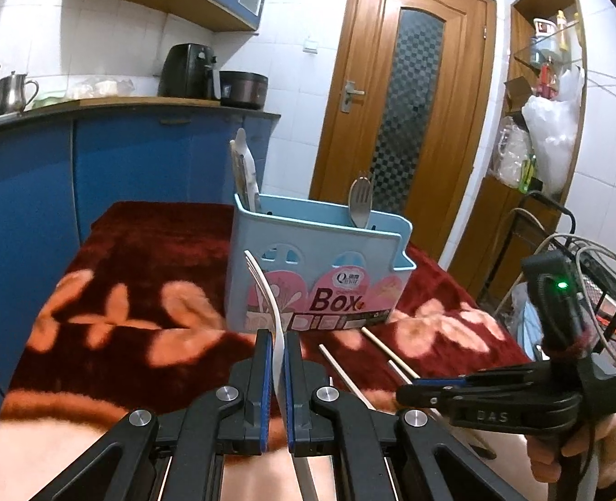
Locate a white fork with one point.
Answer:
(262, 281)

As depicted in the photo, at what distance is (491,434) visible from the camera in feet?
0.57

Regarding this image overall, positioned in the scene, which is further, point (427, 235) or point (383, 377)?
point (427, 235)

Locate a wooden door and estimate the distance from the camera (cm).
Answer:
(405, 103), 130.6 cm

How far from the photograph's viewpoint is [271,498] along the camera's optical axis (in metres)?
0.12

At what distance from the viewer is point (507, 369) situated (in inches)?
6.87

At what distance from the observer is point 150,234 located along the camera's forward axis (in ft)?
1.18

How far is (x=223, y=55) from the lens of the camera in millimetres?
1375

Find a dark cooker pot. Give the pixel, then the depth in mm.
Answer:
(243, 89), 1230 mm

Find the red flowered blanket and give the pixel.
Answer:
(127,281)

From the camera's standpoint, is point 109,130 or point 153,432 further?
point 109,130

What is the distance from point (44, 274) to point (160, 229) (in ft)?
1.20

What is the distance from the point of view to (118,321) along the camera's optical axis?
224 mm

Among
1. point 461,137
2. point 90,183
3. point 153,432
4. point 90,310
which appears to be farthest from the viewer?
point 461,137

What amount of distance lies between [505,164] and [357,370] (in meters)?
1.32

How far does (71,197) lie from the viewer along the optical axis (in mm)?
453

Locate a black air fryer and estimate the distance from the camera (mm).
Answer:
(189, 71), 927 mm

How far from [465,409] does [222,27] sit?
1.86 meters

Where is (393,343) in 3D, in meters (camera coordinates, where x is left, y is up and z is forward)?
(-0.091, -0.095, 0.273)

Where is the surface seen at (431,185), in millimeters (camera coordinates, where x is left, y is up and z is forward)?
(-698, 367, 1446)

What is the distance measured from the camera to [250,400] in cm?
7.3

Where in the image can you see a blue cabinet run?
(4, 208)

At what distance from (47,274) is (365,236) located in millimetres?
651
